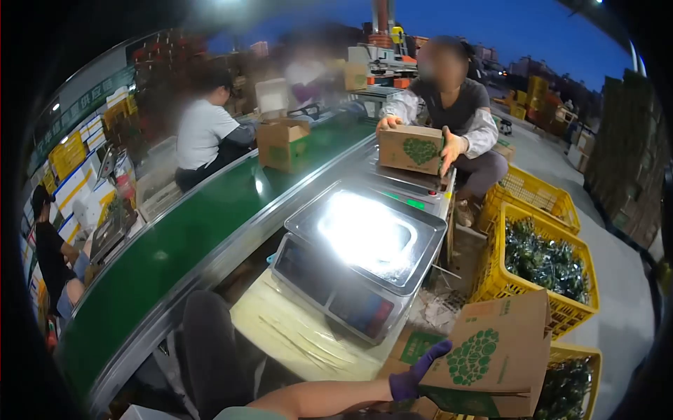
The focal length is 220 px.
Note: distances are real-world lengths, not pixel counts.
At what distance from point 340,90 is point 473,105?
837mm

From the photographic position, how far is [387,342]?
1.207 feet

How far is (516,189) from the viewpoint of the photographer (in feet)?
3.67

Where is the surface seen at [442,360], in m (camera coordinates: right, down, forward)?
(0.151, 0.239, 0.269)

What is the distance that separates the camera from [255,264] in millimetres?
921

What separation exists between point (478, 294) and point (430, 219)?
1.456 feet

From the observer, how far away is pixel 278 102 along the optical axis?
6.891 ft

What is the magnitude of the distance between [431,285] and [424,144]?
0.57 meters

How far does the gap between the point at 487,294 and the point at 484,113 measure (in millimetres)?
758

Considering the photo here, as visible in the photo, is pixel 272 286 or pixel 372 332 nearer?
pixel 372 332

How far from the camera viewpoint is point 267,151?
0.79m

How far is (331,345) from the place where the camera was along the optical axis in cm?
38.4

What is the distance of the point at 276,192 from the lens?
2.905 ft

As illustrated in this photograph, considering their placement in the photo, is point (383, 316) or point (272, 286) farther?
point (272, 286)

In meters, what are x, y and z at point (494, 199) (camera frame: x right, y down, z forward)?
(0.721, -0.074, 0.901)

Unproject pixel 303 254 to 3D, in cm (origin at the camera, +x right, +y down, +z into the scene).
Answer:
(-10.6, 9.0, 47.9)

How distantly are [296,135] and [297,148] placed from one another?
0.172ft

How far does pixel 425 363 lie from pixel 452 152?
602 millimetres

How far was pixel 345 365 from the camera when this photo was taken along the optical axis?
1.148ft

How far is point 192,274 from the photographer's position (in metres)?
0.45
